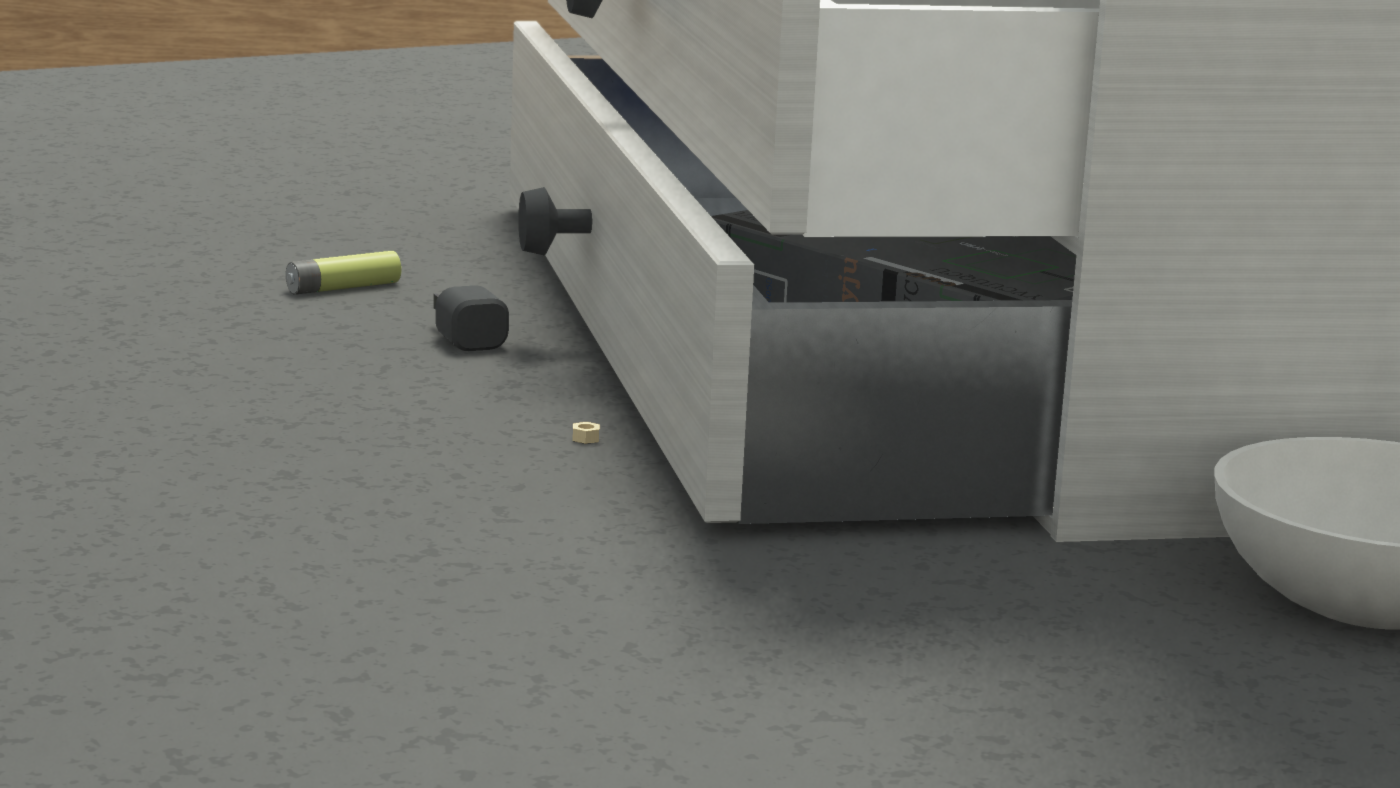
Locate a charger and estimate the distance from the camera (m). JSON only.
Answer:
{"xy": [471, 318], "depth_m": 1.039}

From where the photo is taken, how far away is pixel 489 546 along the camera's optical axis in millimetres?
831

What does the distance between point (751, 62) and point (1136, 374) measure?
0.164 meters

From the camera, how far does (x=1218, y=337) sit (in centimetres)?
85.0

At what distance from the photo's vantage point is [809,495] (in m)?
0.848

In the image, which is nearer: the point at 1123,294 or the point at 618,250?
the point at 1123,294

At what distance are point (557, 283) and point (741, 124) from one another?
1.032 feet

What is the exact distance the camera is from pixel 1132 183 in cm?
82.7

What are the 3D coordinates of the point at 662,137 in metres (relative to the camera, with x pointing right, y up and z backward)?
(-0.019, 0.128, -1.283)

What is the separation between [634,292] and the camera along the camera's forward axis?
3.140 ft

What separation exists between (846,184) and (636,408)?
191mm

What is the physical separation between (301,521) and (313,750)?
0.579 feet

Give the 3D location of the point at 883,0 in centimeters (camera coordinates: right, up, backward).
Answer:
(9.2, 19.7, -128.6)

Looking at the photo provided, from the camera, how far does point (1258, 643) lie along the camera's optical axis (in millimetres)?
782

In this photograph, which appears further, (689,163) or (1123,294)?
(689,163)

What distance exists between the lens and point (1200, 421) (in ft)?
2.815

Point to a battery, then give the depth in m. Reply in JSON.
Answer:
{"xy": [343, 272], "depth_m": 1.120}

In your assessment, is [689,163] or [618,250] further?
[689,163]

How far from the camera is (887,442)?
848mm
